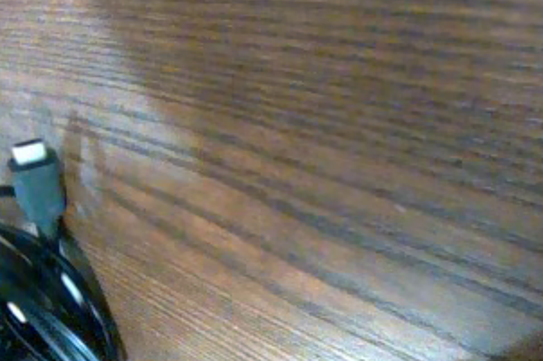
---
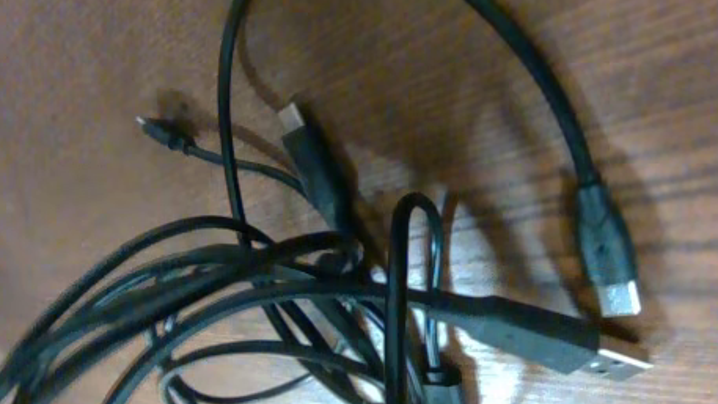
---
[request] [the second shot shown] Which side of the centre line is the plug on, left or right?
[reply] Right.
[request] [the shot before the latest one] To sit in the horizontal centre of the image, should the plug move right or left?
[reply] Right.
